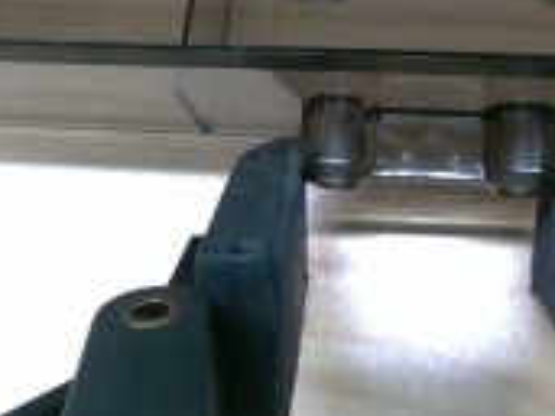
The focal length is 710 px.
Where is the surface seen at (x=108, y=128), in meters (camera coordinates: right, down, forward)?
(-0.028, -0.014, 0.124)

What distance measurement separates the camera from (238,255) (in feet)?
0.231

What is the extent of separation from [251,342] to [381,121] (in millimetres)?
31

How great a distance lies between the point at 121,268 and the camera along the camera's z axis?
0.120 m

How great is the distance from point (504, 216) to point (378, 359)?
0.098 feet

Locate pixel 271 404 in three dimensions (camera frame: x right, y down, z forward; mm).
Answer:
(0, 20, 74)

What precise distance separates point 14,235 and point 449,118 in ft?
0.257

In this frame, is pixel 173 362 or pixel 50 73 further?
pixel 50 73

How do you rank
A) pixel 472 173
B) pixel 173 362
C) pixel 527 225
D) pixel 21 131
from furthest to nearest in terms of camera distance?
1. pixel 21 131
2. pixel 527 225
3. pixel 472 173
4. pixel 173 362

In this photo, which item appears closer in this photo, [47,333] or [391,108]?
[391,108]

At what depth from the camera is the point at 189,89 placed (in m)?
0.087

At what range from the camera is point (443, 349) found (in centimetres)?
10.7

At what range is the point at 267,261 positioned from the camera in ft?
0.229

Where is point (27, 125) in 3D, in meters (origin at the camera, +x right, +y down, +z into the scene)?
(-0.043, -0.015, 0.128)

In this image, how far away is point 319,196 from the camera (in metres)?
0.114

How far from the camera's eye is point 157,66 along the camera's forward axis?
82 millimetres

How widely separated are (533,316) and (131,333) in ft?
0.213

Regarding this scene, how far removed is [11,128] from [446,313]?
82mm

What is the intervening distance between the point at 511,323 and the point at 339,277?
27 mm

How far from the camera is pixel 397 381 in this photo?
0.107 meters

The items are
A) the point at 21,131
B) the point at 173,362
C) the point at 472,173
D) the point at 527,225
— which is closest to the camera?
the point at 173,362

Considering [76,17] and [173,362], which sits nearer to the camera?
[173,362]

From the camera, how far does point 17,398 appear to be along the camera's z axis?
0.388ft
